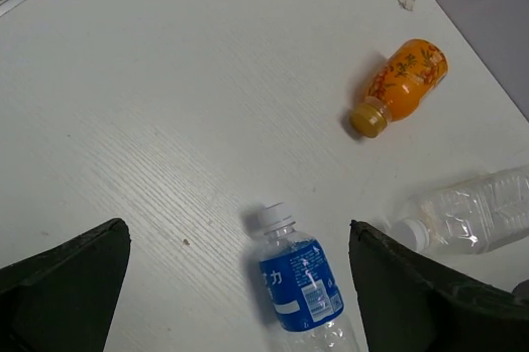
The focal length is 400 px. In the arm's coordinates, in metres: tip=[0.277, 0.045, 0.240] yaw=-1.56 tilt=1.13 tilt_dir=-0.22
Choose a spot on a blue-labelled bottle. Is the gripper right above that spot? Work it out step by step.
Blue-labelled bottle: at (305, 291)
Where the gripper would land: (134, 247)
Offset right in the picture: about 0.140 m
Offset up in the picture: about -0.038 m
Picture right, in the arm's axes = (cos(yaw), sin(yaw)) = (cos(-1.56), sin(-1.56)) = (0.011, -1.000)
Picture up, in the arm's axes = (-sin(yaw), cos(yaw)) = (1.000, 0.011)
Move = offset right * picture right + offset up * picture up = 0.140 * (0.011, -1.000) + (-0.038) * (1.000, 0.011) = (-0.036, -0.140) m
New position = tip + move = (0.277, 0.045) + (-0.036, -0.140) = (0.241, -0.095) m
Distance to move = sqrt((-0.036)^2 + (-0.140)^2) = 0.145 m
Lined up (within 0.02 m)? 0.145 >= 0.02, so no
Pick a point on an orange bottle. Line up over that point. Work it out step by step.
Orange bottle: at (403, 83)
Where the gripper would land: (134, 247)
Offset right in the picture: about 0.262 m
Offset up in the picture: about 0.179 m
Picture right, in the arm's axes = (cos(yaw), sin(yaw)) = (cos(-1.56), sin(-1.56)) = (0.011, -1.000)
Picture up, in the arm's axes = (-sin(yaw), cos(yaw)) = (1.000, 0.011)
Move = offset right * picture right + offset up * picture up = 0.262 * (0.011, -1.000) + 0.179 * (1.000, 0.011) = (0.182, -0.260) m
New position = tip + move = (0.277, 0.045) + (0.182, -0.260) = (0.459, -0.215) m
Distance to move = sqrt(0.182^2 + (-0.260)^2) = 0.317 m
Lined up already (within 0.02 m)? 0.317 >= 0.02, so no
